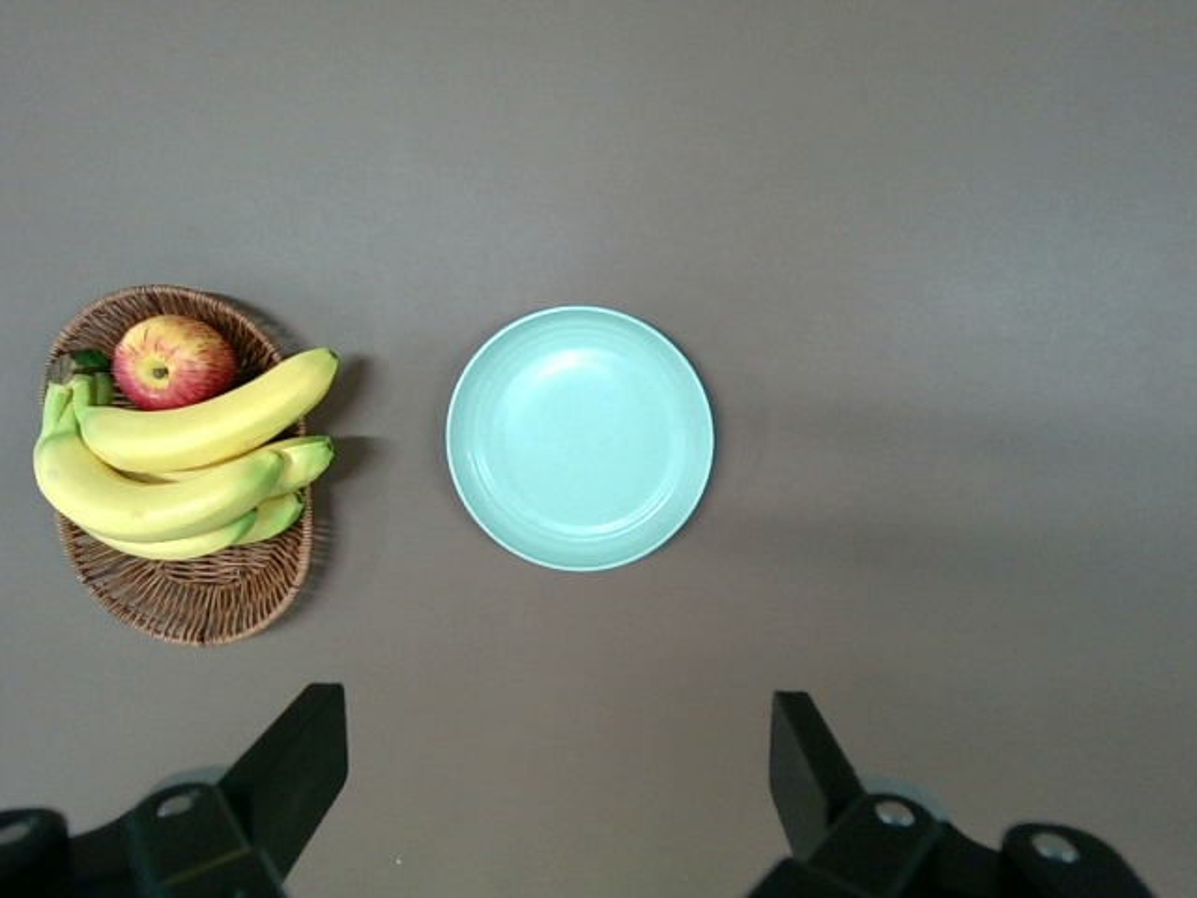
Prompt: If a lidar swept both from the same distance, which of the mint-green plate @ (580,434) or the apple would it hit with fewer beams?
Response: the apple

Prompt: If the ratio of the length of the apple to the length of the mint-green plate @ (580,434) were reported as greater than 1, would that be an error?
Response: yes

